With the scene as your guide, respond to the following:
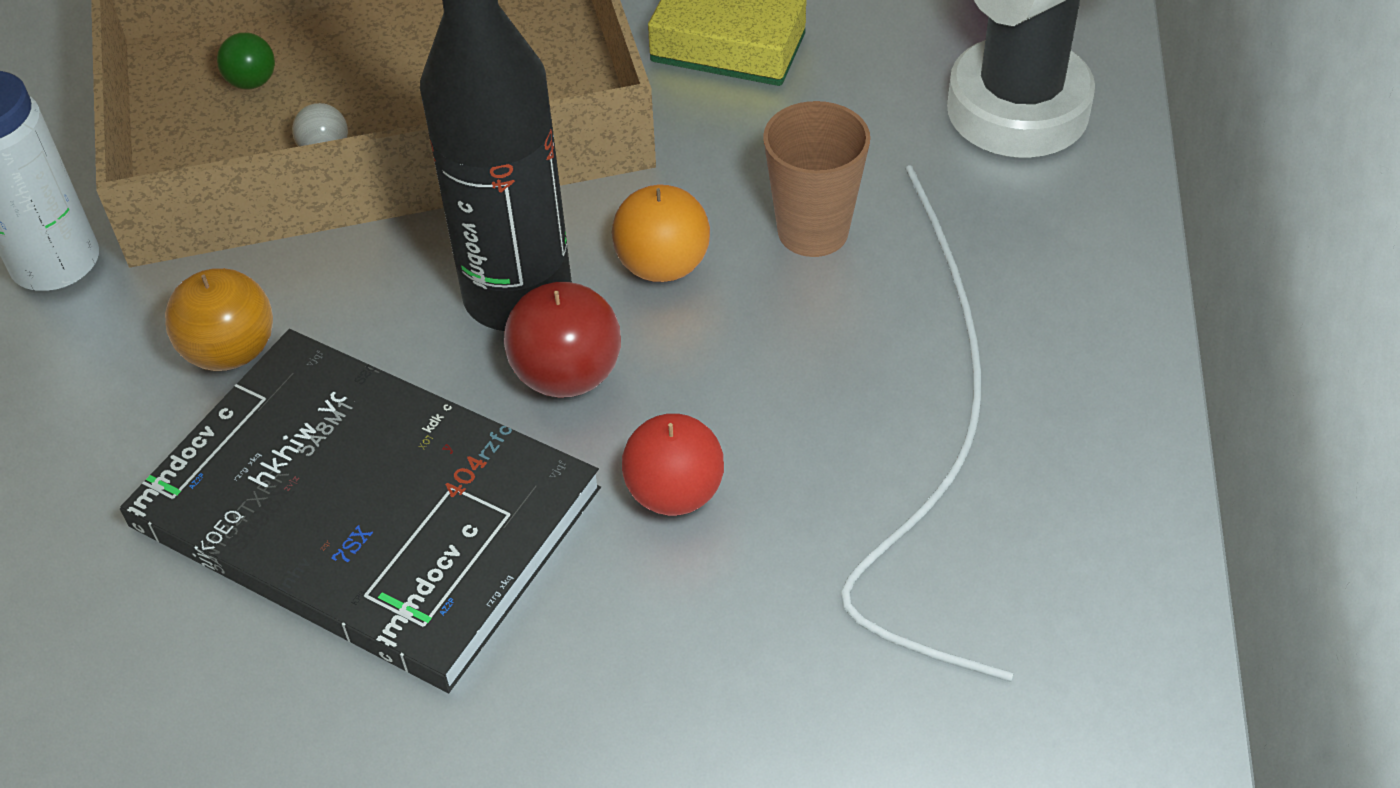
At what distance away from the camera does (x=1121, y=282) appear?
3.722ft

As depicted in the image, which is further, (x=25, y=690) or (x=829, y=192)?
(x=829, y=192)

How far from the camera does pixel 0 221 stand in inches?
43.15

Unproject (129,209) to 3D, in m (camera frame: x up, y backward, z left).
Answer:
(0.125, -1.128, 0.387)

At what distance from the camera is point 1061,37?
3.798 feet

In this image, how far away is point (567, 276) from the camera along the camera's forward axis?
44.17 inches

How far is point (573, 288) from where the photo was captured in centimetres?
105.4

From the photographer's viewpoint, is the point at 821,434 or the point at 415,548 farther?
the point at 821,434

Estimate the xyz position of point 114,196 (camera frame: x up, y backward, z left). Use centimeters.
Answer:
(13.3, -111.7, 39.3)

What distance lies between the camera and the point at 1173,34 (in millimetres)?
1551

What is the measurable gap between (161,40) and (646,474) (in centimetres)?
61.5

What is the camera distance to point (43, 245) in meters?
1.117

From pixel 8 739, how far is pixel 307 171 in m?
0.421

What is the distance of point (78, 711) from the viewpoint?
37.26 inches

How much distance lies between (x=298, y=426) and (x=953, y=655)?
0.429 metres

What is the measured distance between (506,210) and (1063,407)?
0.376 m

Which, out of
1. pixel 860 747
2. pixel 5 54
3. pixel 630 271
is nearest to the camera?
pixel 860 747
